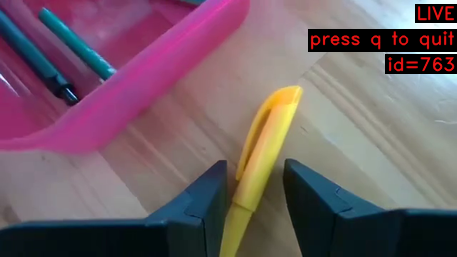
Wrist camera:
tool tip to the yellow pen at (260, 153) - 10 millimetres
